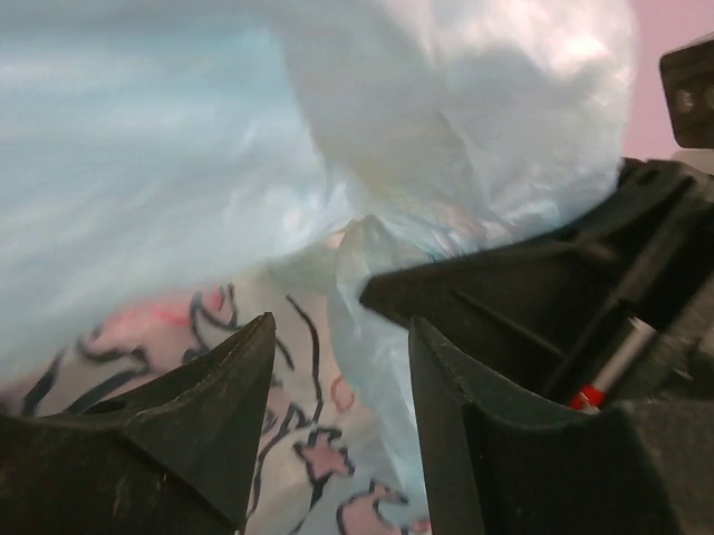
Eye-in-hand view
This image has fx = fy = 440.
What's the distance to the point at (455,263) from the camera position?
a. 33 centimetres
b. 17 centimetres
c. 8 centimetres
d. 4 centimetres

b. 17 centimetres

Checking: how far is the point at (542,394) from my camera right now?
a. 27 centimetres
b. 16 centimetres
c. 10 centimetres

b. 16 centimetres

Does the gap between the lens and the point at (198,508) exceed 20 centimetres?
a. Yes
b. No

b. No

